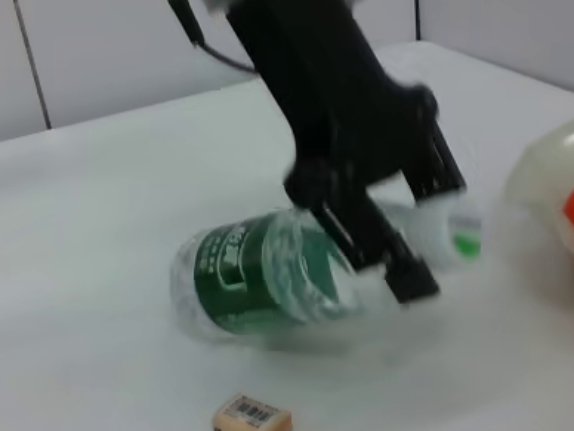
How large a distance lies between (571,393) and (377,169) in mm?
148

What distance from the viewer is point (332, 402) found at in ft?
1.436

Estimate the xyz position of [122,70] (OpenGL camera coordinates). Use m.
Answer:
(-0.162, 0.142, -0.884)

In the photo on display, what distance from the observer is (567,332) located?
1.542 feet

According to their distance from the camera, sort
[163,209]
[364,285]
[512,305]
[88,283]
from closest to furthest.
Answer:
1. [364,285]
2. [512,305]
3. [88,283]
4. [163,209]

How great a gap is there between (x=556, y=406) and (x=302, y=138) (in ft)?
0.564

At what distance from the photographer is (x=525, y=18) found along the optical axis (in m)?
0.816

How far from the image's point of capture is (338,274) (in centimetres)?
41.1

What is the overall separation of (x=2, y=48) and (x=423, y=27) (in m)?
0.437

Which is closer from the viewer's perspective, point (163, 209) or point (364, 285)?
point (364, 285)

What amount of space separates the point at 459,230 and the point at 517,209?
0.734ft

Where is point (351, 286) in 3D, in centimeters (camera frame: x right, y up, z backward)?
(3.0, -3.3, -41.3)

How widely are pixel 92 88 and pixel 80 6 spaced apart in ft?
0.257

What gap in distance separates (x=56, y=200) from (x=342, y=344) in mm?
322

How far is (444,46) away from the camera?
3.121ft

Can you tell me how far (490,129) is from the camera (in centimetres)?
73.8

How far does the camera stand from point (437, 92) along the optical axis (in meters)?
0.831

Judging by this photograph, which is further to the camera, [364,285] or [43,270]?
[43,270]

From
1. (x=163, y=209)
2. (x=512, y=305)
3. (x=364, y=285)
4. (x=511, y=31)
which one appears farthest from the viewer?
(x=511, y=31)

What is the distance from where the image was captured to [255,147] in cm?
76.8

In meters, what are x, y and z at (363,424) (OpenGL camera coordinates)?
(0.036, -0.098, -0.420)

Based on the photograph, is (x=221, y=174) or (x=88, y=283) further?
(x=221, y=174)

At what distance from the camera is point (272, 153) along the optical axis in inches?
29.49
